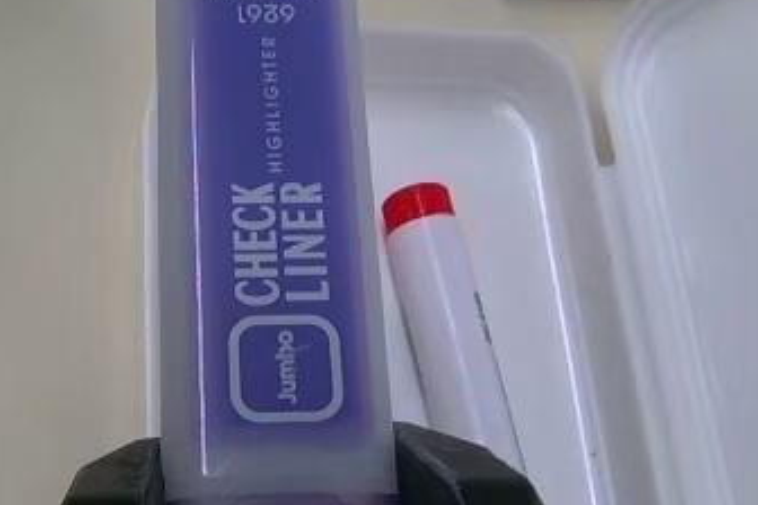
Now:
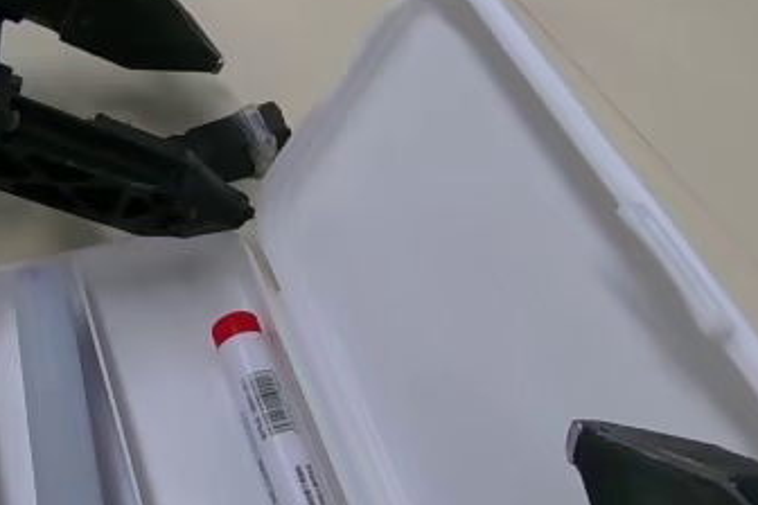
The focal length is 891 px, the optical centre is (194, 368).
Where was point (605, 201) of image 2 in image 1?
out of view
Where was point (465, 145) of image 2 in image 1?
out of view
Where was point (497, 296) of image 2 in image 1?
out of view
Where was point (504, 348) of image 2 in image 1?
out of view
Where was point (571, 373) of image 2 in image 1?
out of view
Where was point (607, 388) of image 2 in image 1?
out of view
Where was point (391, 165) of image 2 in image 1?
out of view
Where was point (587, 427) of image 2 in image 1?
on the gripper
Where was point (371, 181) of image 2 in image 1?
out of view
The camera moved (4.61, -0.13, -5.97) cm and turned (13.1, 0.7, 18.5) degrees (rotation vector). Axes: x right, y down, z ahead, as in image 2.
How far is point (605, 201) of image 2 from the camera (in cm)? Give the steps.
Match in image 1: out of view, so can't triangulate
Depth ≈ 16.6 cm
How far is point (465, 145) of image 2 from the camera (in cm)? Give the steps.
Match in image 1: out of view, so can't triangulate
Depth ≈ 19.5 cm
